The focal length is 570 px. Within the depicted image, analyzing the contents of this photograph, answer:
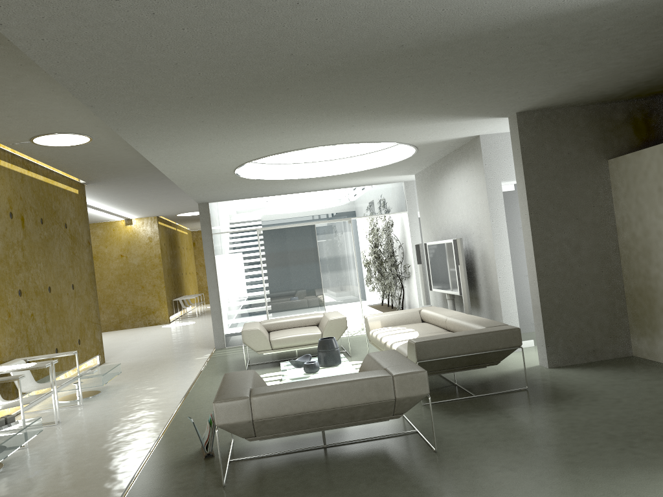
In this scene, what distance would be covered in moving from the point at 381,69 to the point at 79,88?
2.02 m

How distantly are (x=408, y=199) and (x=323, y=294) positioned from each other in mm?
2434

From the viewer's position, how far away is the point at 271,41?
3296 millimetres

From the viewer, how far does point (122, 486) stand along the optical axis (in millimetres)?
4042

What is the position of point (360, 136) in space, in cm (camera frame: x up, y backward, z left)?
(123, -630, -32)

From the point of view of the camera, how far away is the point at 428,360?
5.20m

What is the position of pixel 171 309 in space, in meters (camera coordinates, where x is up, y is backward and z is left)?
(-1.93, -18.15, 5.05)

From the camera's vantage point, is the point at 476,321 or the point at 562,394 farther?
the point at 476,321

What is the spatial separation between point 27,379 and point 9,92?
3285 mm

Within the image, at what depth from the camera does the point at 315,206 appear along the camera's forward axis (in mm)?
10825

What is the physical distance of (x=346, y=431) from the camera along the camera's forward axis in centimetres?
468

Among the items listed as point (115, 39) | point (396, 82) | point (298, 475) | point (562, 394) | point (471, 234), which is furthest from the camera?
point (471, 234)

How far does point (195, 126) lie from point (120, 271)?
1347 centimetres

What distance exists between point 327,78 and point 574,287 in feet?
11.9

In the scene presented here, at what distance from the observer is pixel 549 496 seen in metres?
3.11

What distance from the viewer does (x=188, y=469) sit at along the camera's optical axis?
13.9 ft

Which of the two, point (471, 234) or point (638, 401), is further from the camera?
point (471, 234)

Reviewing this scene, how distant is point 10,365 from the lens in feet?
21.1

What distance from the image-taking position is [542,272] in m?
6.01

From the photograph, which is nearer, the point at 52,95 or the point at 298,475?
the point at 298,475

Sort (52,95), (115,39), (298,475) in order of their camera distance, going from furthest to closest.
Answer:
(52,95)
(298,475)
(115,39)

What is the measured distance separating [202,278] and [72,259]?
16004 millimetres

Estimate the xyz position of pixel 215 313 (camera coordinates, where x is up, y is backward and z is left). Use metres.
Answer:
(-1.20, -10.57, 2.13)
